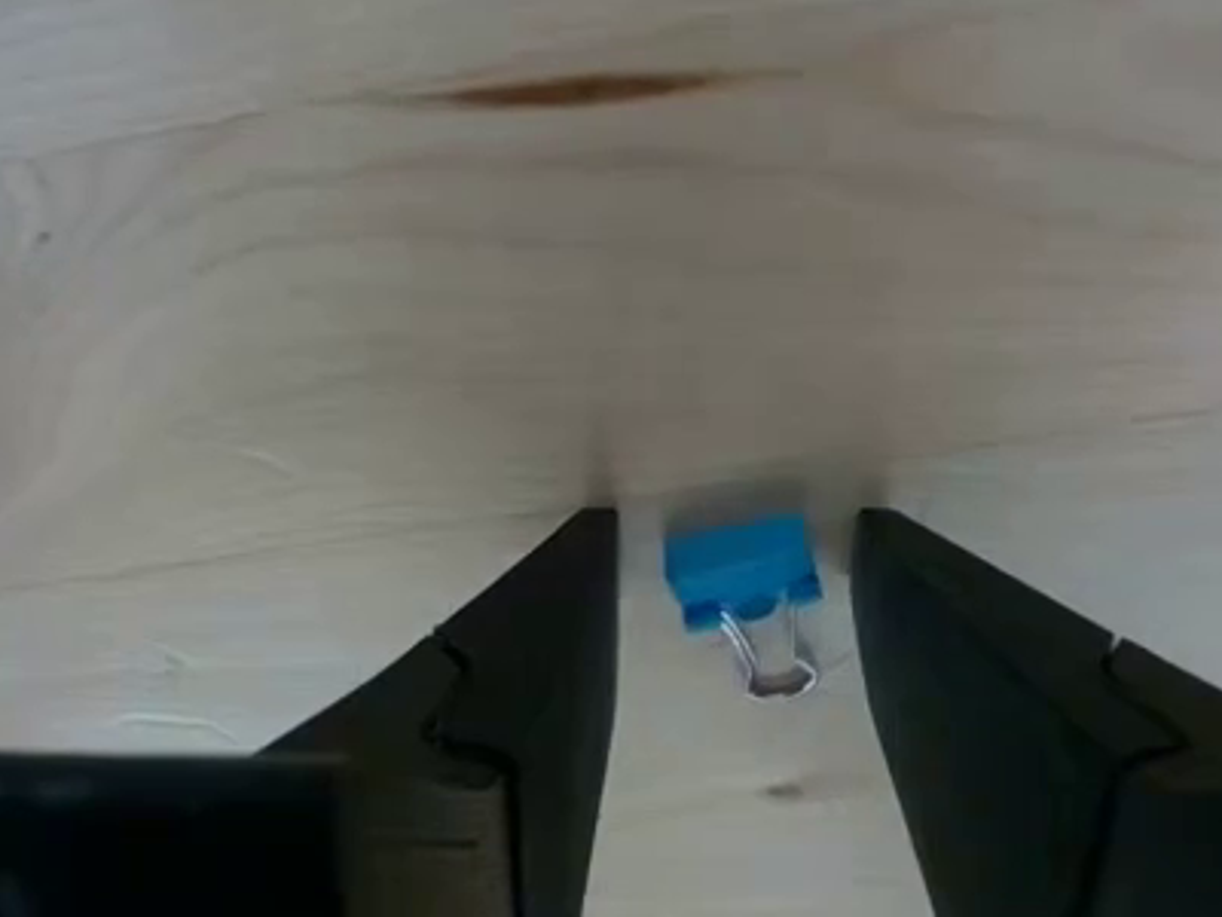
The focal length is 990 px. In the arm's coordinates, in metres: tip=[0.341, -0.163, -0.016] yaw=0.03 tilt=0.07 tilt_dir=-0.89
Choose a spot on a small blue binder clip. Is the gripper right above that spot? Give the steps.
Small blue binder clip: pixel (737, 567)
Spot straight below the gripper: (708, 550)
Error right in the picture ≈ 0.003 m
Error up in the picture ≈ 0.001 m
Picture right, in the arm's axes = (cos(yaw), sin(yaw)) = (cos(0.03), sin(0.03)) = (1.000, 0.030)
Picture up, in the arm's axes = (-sin(yaw), cos(yaw)) = (-0.030, 1.000)
Move = error right × picture right + error up × picture up = 0.003 × (1.000, 0.030) + 0.001 × (-0.030, 1.000) = (0.003, 0.001) m
Goal = tip + move = (0.341, -0.163) + (0.003, 0.001) = (0.344, -0.162) m
Distance to move = √(0.003² + 0.001²) = 0.003 m
Lined up (within 0.02 m)? 0.003 < 0.02, so yes
